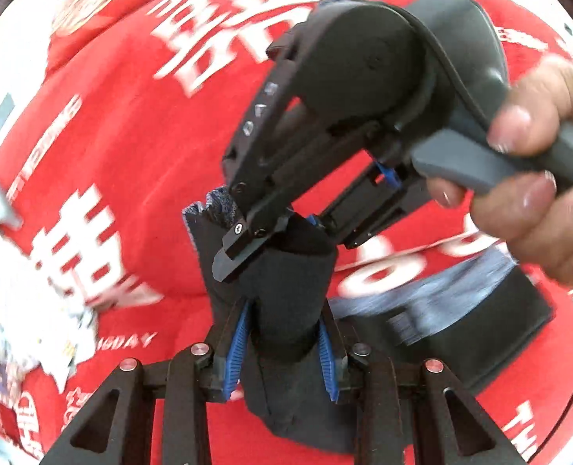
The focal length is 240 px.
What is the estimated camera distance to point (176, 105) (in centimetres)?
28.9

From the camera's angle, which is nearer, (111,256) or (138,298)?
(111,256)

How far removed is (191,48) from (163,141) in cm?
14.9

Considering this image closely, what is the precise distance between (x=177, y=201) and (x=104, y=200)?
0.172 meters

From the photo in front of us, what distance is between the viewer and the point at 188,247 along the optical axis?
0.379 m

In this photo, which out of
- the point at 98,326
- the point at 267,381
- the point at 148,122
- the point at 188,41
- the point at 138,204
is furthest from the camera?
the point at 98,326

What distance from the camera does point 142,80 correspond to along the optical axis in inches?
10.63

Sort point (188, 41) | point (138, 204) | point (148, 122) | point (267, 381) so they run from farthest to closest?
point (138, 204) > point (148, 122) > point (188, 41) > point (267, 381)

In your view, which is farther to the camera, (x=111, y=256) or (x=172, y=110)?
(x=111, y=256)

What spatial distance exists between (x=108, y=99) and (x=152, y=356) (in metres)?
0.479

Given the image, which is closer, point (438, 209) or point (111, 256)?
point (438, 209)

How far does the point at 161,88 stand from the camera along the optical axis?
277 millimetres

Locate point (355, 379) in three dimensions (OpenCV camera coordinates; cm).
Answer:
(2.3, 4.9, 6.8)

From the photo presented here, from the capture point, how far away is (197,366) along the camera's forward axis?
0.069 m

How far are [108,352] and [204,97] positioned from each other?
540 millimetres

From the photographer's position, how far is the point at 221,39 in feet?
0.813

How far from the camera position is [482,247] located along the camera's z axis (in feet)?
1.117

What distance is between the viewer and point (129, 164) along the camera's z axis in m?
0.329

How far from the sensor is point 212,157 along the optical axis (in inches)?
12.49

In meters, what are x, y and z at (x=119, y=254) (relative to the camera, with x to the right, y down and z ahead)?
(-0.328, 0.041, 0.393)

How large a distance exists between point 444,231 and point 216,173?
0.375 meters

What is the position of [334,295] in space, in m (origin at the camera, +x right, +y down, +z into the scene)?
(0.077, 0.099, 0.371)

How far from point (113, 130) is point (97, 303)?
41.4cm
